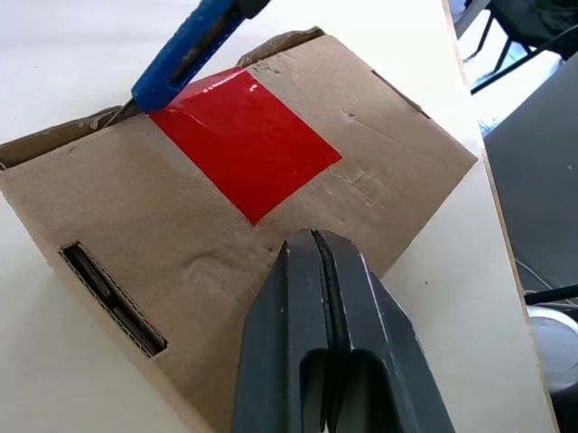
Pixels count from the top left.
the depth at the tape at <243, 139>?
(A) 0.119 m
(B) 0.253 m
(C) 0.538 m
(A) 0.119 m
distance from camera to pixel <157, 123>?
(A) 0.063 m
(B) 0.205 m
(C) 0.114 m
(C) 0.114 m
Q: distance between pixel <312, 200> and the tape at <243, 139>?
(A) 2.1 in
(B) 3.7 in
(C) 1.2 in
(C) 1.2 in
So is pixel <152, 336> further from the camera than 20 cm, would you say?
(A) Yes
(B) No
(B) No
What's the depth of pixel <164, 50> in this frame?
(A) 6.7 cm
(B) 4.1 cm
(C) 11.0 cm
(C) 11.0 cm
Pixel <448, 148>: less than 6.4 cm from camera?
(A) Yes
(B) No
(B) No
